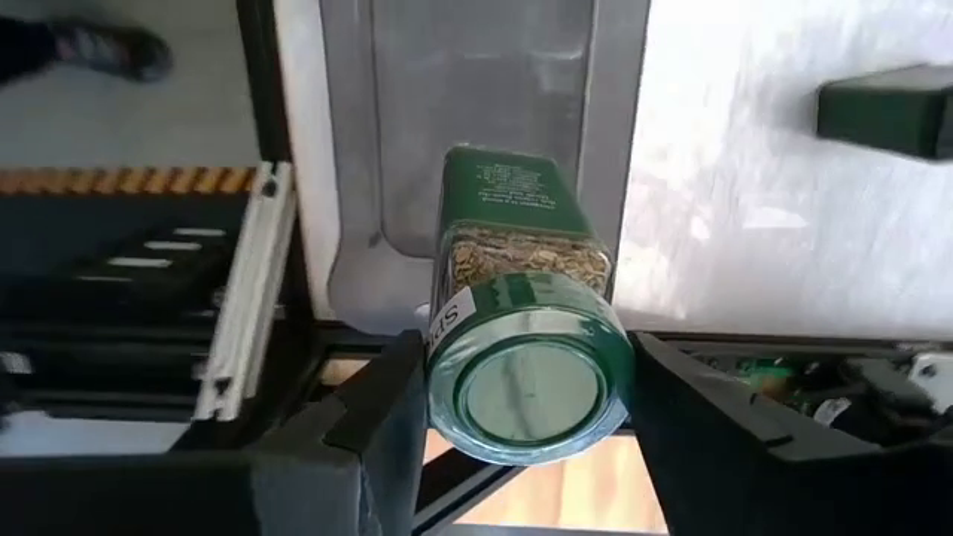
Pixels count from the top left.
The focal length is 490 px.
**teleop check: sideways distance from claw to the black tin at pixel column 894, row 107? Use cm.**
17.6 right

**on the wrist cam picture how far up or down is the black tin at pixel column 894, row 107 from where the fingers aim
Use cm.**
4.8 up

**How much distance separates the camera from the green-capped jar at pixel column 524, row 358? Use cm. Digits only.**
9.2

**how far ahead along the gripper direction is the black tin at pixel column 894, row 107
Use cm. Digits only.**
13.6

